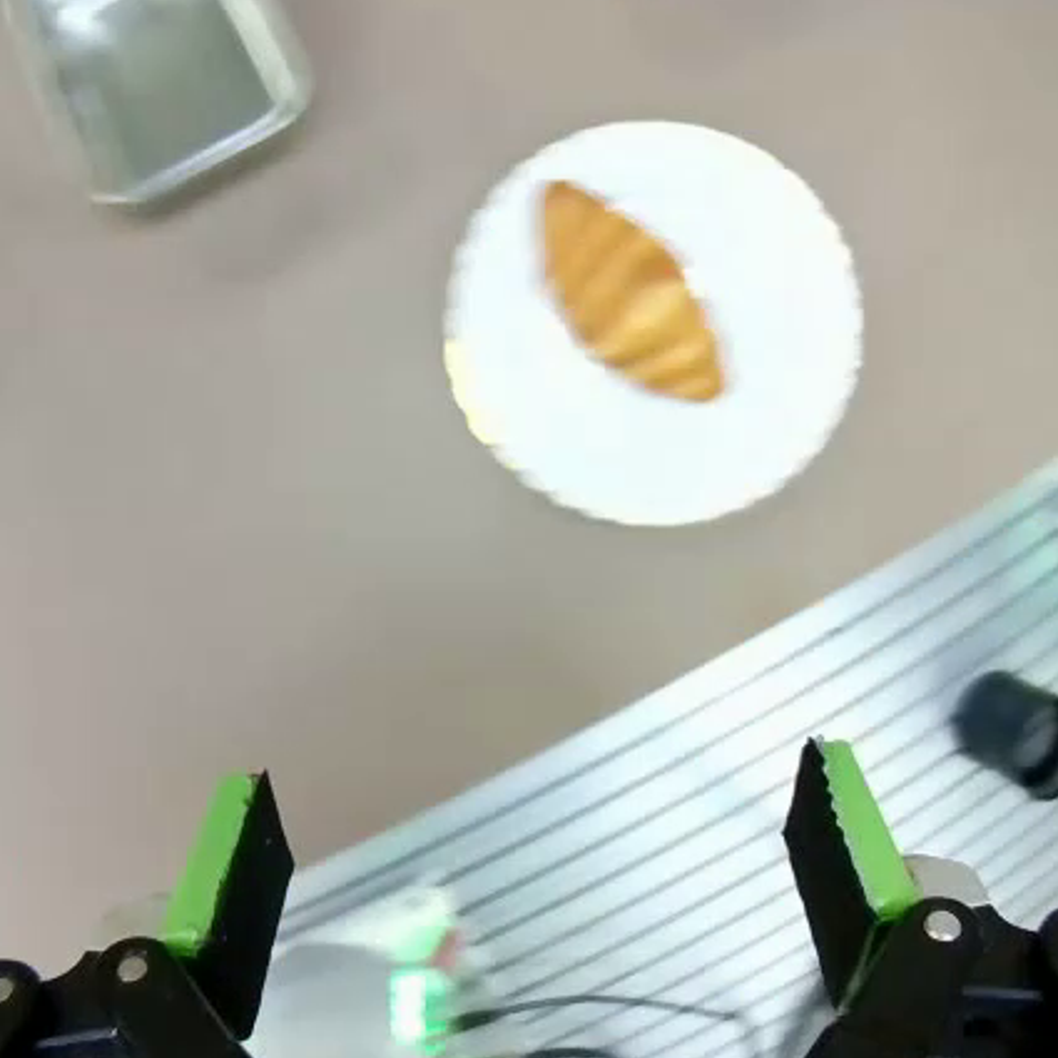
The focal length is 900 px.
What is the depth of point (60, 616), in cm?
49.2
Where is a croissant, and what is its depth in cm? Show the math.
Pixel: (628, 304)
Opposite edges: (565, 182), (677, 396)
Size in pixels = √((677 - 565)² + (396 - 182)²) = 242 px
Real size ≈ 12.9 cm
Distance from the camera = focal length × real size / size in pixels = 900 × 12.9 / 242 = 48.0 cm
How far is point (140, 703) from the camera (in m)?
0.497
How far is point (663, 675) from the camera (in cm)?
50.7
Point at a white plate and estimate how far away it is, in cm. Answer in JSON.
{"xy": [628, 454], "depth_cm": 48.3}
